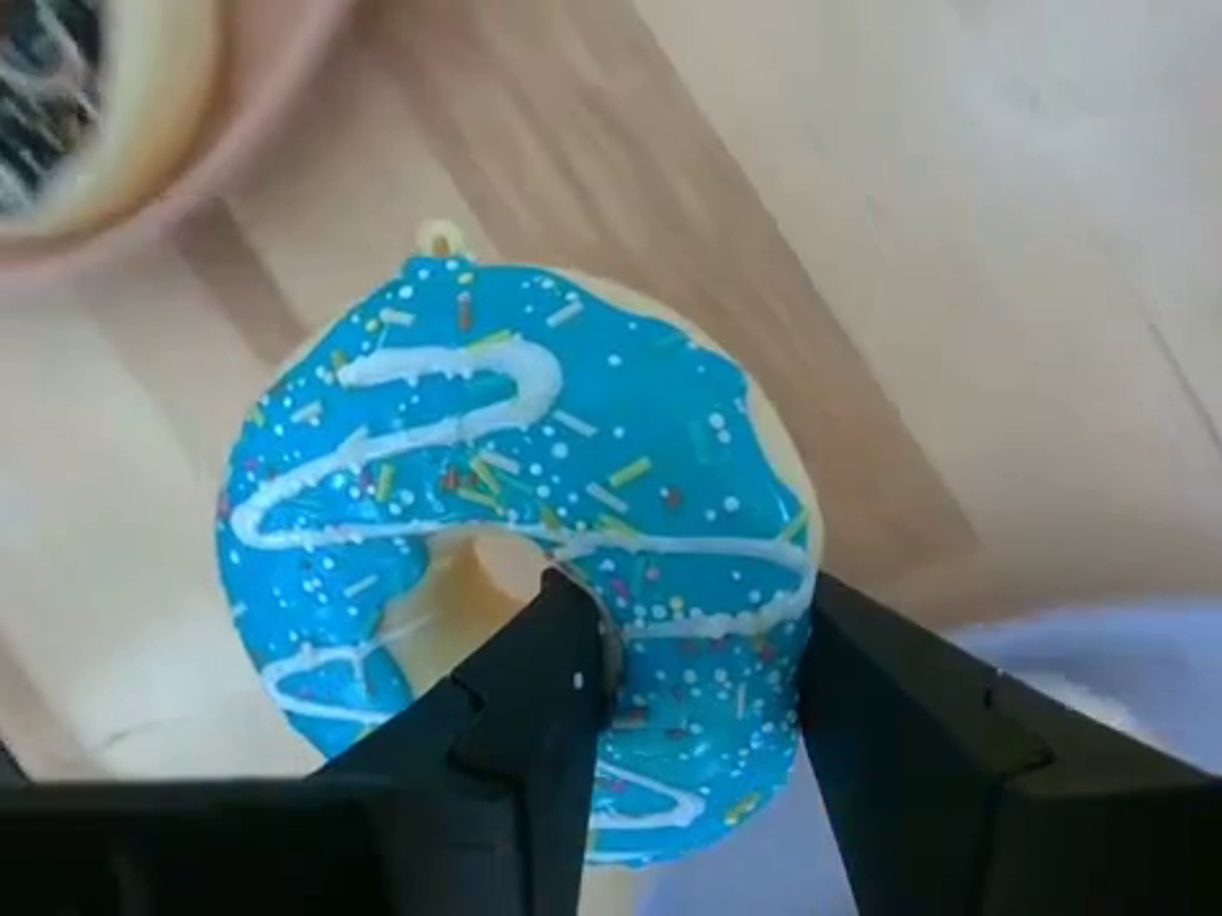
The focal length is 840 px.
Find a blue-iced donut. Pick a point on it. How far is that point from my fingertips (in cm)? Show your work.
Where the fingertips would meet: pixel (698, 597), depth ≈ 10.9 cm
Blue-iced donut: pixel (487, 508), depth ≈ 9.3 cm
Ahead = object depth - fingertip depth = 9.3 - 10.9 = -1.6 cm
Right of the fingertips ≈ -2.5 cm
Down from the fingertips ≈ -1.3 cm
Straight-line distance = √(ahead² + right² + down²) = √((-1.6)² + (-2.5)² + (-1.3)²) = 3.2 cm
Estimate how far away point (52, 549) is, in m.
0.201
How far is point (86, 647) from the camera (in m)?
0.205
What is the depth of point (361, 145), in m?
0.166
